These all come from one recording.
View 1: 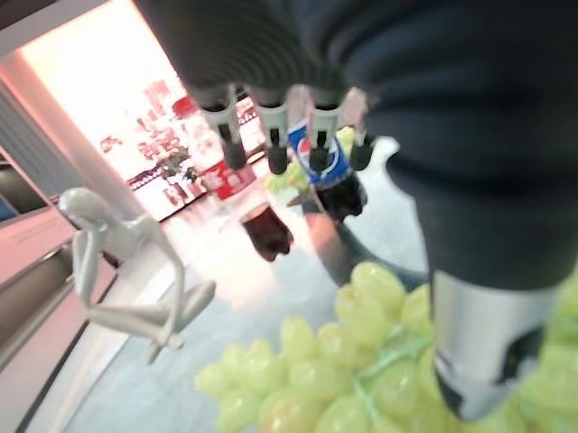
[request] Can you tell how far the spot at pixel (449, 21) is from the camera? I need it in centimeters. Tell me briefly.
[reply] 3.8 centimeters or so.
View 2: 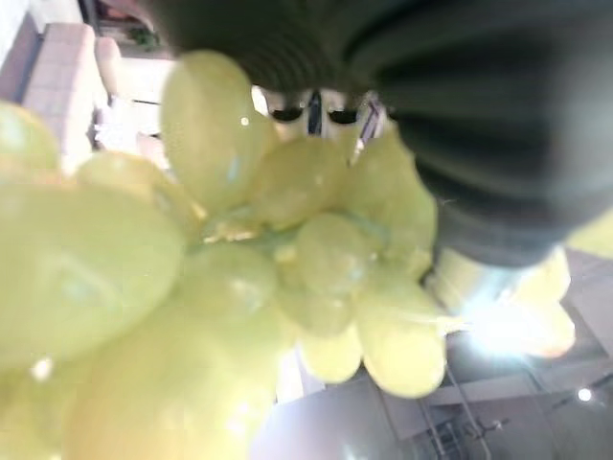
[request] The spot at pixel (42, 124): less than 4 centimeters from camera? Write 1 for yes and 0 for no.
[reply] 0
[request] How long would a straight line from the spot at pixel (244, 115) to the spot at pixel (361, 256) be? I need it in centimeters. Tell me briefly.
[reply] approx 4.5 centimeters
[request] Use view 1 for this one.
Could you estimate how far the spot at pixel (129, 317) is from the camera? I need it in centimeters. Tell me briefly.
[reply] 32.7 centimeters or so.
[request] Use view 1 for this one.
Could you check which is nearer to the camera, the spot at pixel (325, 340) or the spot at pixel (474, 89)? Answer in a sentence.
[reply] That's the spot at pixel (474, 89).
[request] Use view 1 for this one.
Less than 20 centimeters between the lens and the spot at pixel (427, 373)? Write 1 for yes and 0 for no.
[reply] 1
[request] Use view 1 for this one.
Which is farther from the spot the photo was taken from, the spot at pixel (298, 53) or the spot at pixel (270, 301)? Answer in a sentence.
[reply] The spot at pixel (270, 301) sits farther back.
